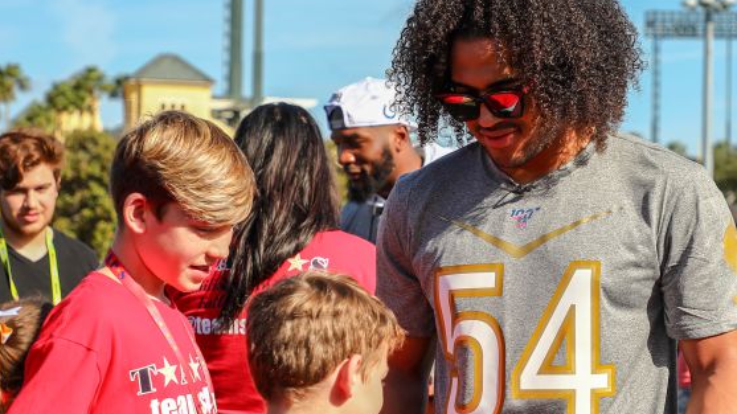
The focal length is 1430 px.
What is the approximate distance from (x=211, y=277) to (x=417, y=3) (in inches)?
39.7

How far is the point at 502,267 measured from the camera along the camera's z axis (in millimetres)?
2818

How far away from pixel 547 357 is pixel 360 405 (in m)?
0.37

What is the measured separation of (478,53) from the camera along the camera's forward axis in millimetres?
2930

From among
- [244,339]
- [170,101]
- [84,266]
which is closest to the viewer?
[244,339]

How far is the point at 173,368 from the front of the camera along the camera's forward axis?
2.99 meters

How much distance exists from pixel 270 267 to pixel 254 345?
1.06 metres

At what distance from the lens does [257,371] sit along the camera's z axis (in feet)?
8.79

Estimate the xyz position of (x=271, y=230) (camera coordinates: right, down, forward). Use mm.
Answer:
(-249, 62, 3798)

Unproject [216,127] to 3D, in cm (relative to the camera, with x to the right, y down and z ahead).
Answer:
(-33, -17, 318)

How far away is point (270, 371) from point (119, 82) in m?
54.6

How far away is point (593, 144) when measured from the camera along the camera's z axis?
2926 millimetres

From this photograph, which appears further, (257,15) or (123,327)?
(257,15)

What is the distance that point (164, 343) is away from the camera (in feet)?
9.82

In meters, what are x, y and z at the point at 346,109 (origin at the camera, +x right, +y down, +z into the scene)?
(-0.08, -0.36, 5.26)

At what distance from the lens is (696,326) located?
278 cm

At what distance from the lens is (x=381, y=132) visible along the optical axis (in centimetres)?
526

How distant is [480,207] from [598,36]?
44cm

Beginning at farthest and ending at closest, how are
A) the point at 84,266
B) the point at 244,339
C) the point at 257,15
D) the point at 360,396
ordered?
the point at 257,15, the point at 84,266, the point at 244,339, the point at 360,396

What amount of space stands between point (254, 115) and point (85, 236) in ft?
102

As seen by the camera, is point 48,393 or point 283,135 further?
point 283,135

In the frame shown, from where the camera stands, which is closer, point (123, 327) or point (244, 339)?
point (123, 327)

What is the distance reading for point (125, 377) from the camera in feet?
9.49
